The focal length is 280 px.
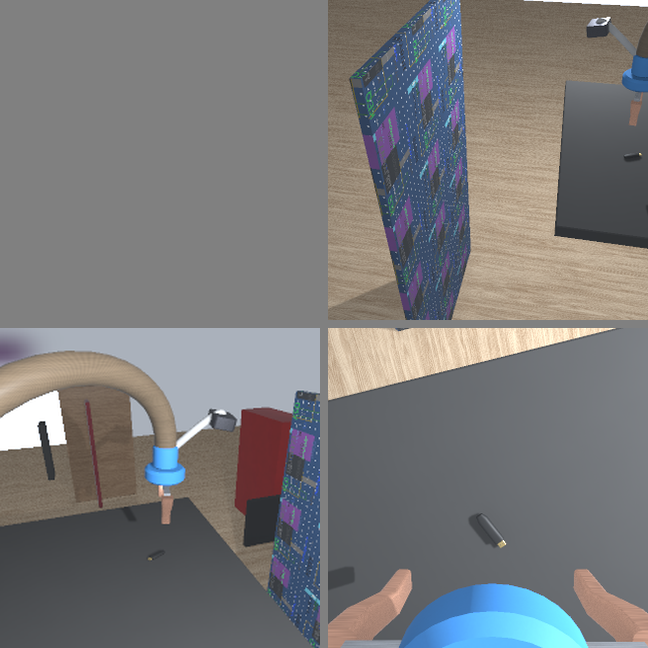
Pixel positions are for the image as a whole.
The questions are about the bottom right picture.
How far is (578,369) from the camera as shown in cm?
25.8

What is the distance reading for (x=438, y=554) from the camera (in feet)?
1.024

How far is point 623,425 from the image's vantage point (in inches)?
10.69

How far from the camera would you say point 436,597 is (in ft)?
1.073

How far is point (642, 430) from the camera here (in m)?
0.273

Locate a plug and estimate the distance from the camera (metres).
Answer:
(490,529), 0.295 metres
